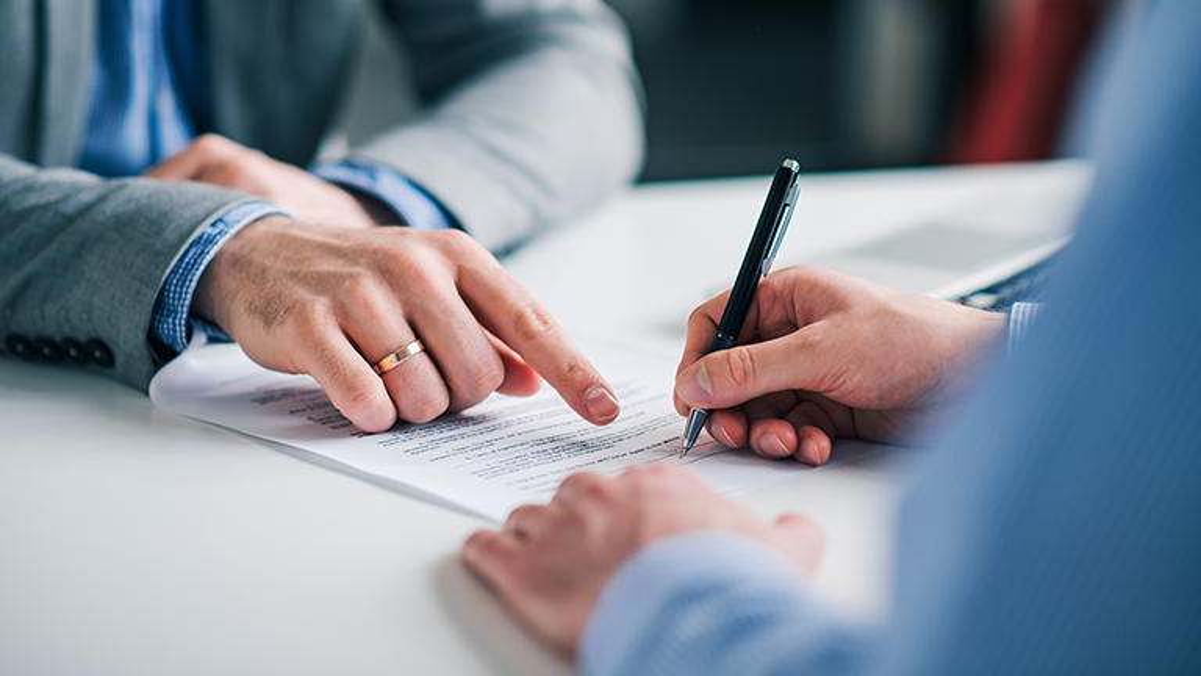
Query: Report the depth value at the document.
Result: 475 mm
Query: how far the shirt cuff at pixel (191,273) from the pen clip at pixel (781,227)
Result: 245 mm
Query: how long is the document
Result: 278 mm
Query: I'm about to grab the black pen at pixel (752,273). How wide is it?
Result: 10 mm
